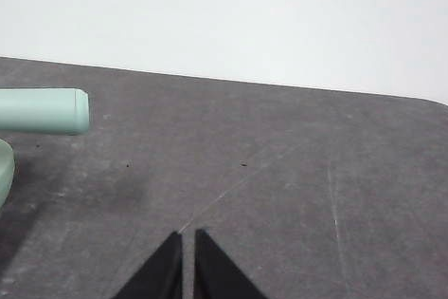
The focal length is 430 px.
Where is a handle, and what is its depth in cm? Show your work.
Position in the image: (58, 111)
Edge pixels: (22, 89), (22, 130)
Span in pixels = 130 - 89 = 41 px
True span ≈ 2.7 cm
Distance = focal length · true span / span in pixels = 430 · 2.7 / 41 = 28.3 cm
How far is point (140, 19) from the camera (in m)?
0.69
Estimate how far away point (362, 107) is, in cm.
66.9
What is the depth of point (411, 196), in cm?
44.7
